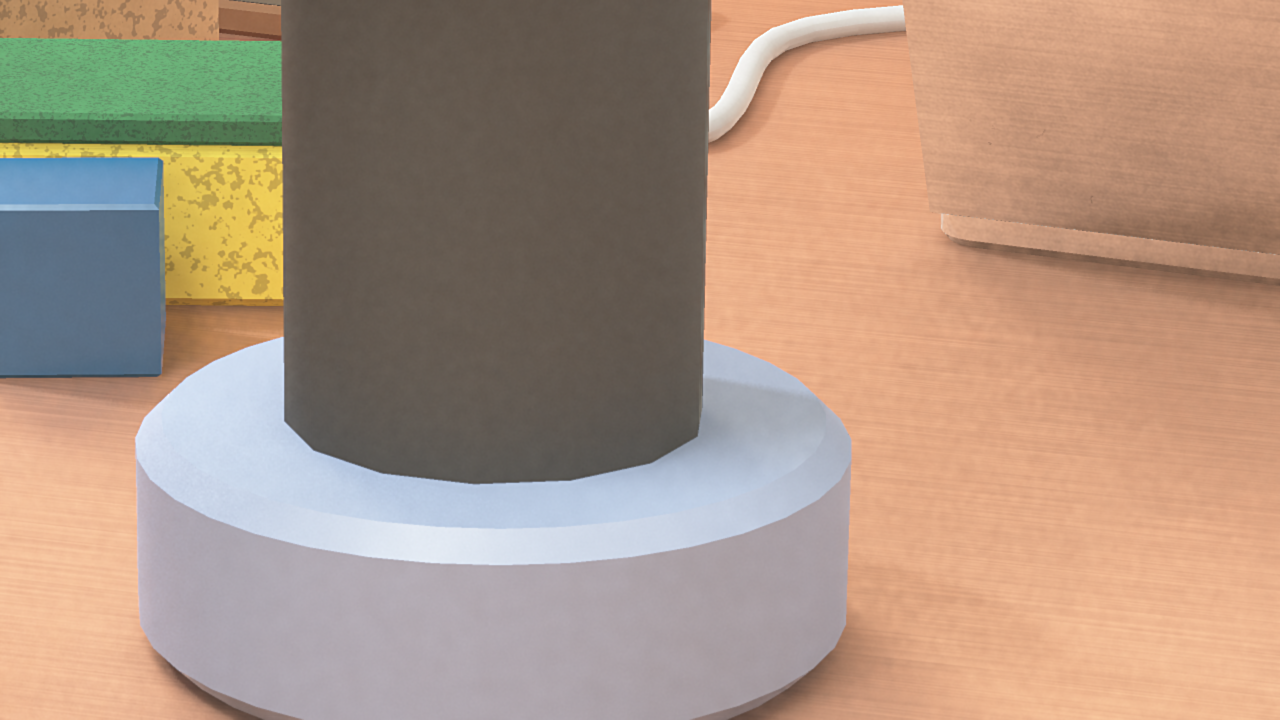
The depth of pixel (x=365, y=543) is 650 millimeters.
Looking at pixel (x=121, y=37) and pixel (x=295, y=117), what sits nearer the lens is pixel (x=295, y=117).
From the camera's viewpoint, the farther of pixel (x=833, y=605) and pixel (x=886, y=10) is pixel (x=886, y=10).
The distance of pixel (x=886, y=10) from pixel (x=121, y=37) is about 207 millimeters.
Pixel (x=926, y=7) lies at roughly 871 millimeters from the camera.
